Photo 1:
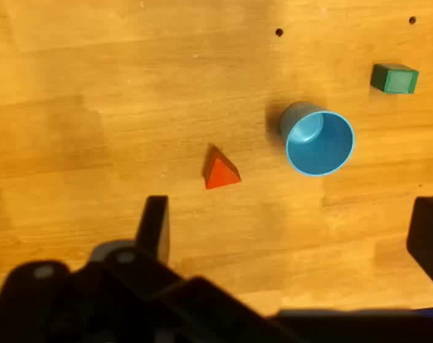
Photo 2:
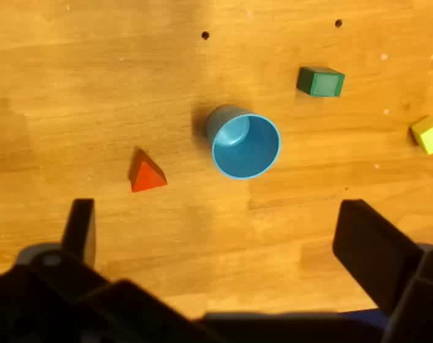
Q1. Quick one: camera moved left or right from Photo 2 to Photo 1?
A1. Left

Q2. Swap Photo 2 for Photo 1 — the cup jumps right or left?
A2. Right

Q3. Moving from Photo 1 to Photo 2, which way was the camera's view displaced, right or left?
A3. Right

